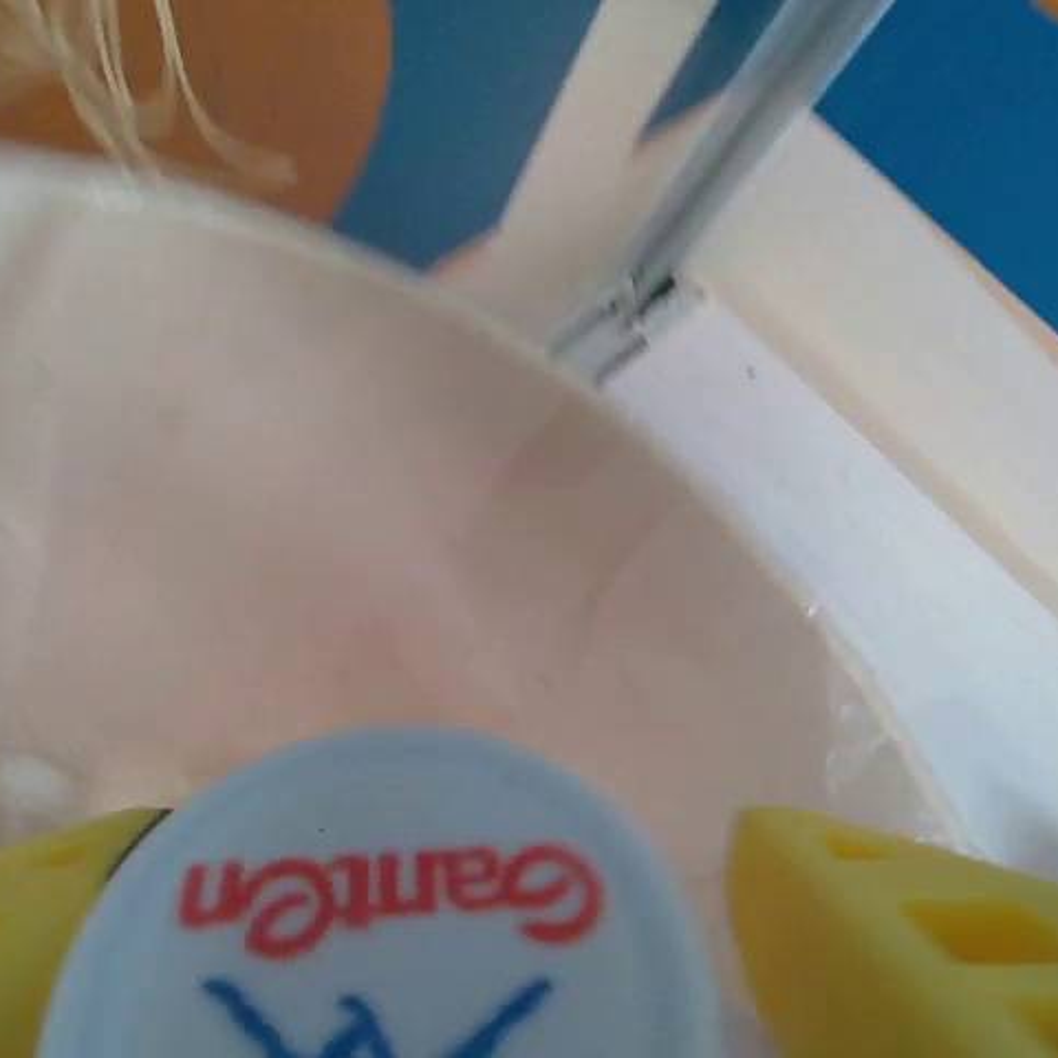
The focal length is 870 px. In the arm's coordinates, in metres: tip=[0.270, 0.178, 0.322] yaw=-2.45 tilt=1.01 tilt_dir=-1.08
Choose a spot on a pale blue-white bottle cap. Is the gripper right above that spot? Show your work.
Pale blue-white bottle cap: at (384, 904)
Where the gripper would land: (454, 850)
Gap right in the image ≈ -0.014 m
Gap up in the image ≈ -0.009 m
Image right, in the arm's axes = (cos(yaw), sin(yaw)) = (cos(-2.45), sin(-2.45)) = (-0.770, -0.638)
Image up, in the arm's axes = (-sin(yaw), cos(yaw)) = (0.638, -0.770)
Move = gap right × image right + gap up × image up = -0.014 × (-0.770, -0.638) + (-0.009) × (0.638, -0.770) = (0.005, 0.016) m
Goal = tip + move = (0.270, 0.178) + (0.005, 0.016) = (0.275, 0.194) m
Length of the move = √(0.005² + 0.016²) = 0.017 m
Lined up (within 0.02 m)? 0.017 < 0.02, so yes
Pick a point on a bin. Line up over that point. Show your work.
Bin: at (177, 439)
Where the gripper would land: (454, 850)
Gap right in the image ≈ -0.037 m
Gap up in the image ≈ 0.074 m
Image right, in the arm's axes = (cos(yaw), sin(yaw)) = (cos(-2.45), sin(-2.45)) = (-0.770, -0.638)
Image up, in the arm's axes = (-sin(yaw), cos(yaw)) = (0.638, -0.770)
Move = gap right × image right + gap up × image up = -0.037 × (-0.770, -0.638) + 0.074 × (0.638, -0.770) = (0.076, -0.033) m
Goal = tip + move = (0.270, 0.178) + (0.076, -0.033) = (0.346, 0.145) m
Length of the move = √(0.076² + (-0.033)²) = 0.083 m
Lined up to begin with (within 0.02 m)? 0.083 ≥ 0.02, so no
